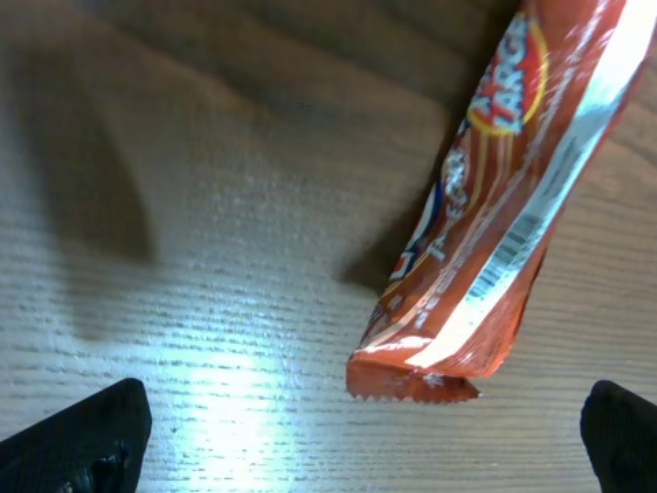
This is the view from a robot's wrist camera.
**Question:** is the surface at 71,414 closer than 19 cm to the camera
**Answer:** Yes.

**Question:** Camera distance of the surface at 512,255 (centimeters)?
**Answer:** 11.3 cm.

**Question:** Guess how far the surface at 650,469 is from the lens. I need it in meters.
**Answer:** 0.069 m.

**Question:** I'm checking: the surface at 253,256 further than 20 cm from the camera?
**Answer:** No.

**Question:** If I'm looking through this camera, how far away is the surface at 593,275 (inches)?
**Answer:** 6.4 in.

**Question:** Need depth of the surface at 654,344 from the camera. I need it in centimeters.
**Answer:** 18.4 cm.

